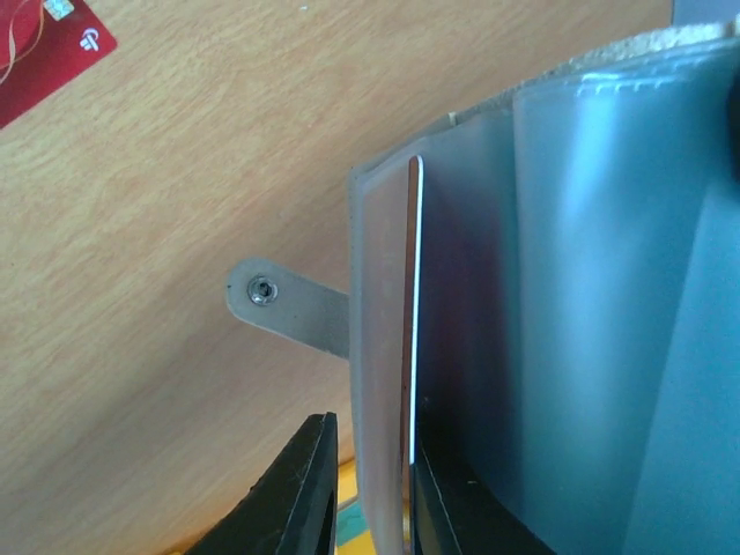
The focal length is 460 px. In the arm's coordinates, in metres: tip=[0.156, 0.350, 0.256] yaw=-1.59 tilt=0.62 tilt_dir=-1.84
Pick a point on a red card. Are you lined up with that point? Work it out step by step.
Red card: at (71, 39)
Going straight down, the gripper lands at: (133, 139)
Gap right in the picture ~ -0.015 m
Gap up in the picture ~ 0.054 m
Picture right, in the arm's axes = (cos(yaw), sin(yaw)) = (cos(-1.59), sin(-1.59)) = (-0.019, -1.000)
Picture up, in the arm's axes = (-sin(yaw), cos(yaw)) = (1.000, -0.019)
Move = gap right * picture right + gap up * picture up = -0.015 * (-0.019, -1.000) + 0.054 * (1.000, -0.019) = (0.054, 0.014) m
Target = tip + move = (0.156, 0.350) + (0.054, 0.014) = (0.210, 0.364) m
Length of the move = sqrt(0.054**2 + 0.014**2) = 0.056 m
Lined up (within 0.02 m)? 0.056 >= 0.02, so no
